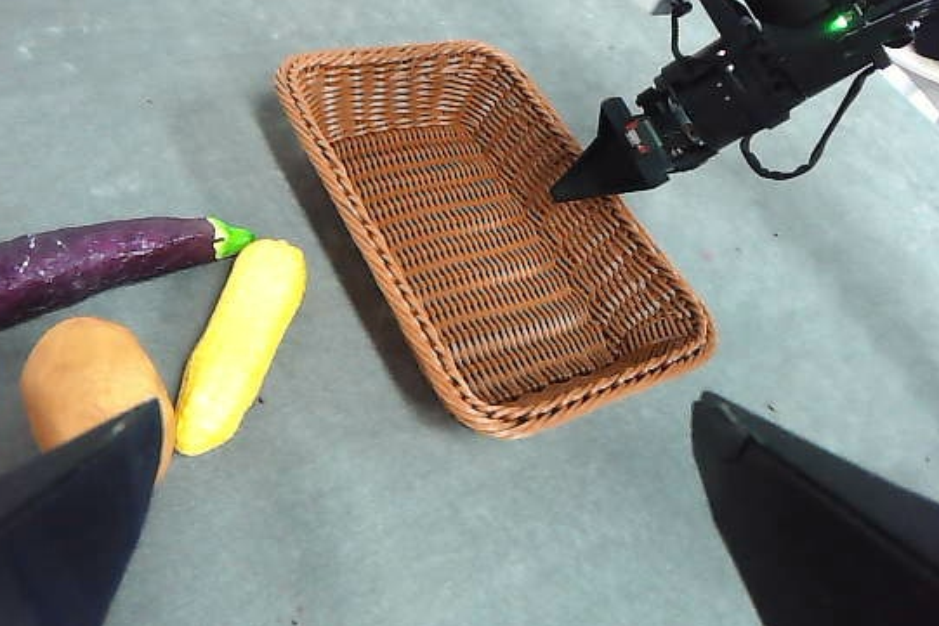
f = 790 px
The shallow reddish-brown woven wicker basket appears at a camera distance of 52 centimetres.
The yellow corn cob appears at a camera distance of 42 centimetres.
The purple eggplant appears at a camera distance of 39 centimetres.
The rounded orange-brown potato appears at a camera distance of 35 centimetres.
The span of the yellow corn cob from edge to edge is 4 centimetres.
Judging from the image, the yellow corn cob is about 13 centimetres long.
